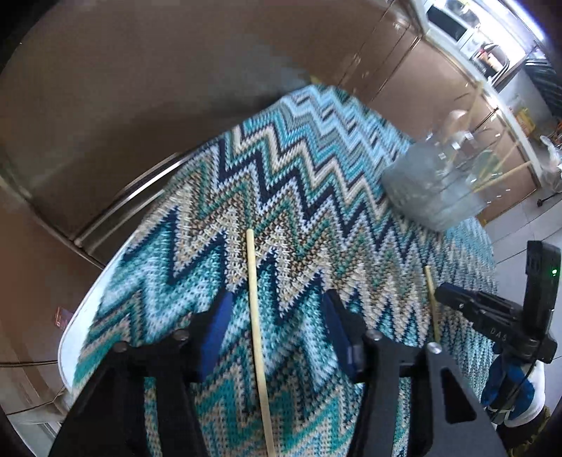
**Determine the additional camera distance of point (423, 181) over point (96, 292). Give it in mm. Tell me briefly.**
Point (423, 181) sits 81 mm further back.

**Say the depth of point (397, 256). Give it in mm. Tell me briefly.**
Its depth is about 204 mm.

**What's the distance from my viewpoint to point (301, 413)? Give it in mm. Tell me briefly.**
Maybe 116 mm.

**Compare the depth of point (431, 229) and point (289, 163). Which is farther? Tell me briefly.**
Point (431, 229) sits farther back.

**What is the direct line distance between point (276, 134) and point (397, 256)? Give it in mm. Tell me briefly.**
Estimated: 184 mm.

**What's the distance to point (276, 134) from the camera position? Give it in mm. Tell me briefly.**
213 mm.

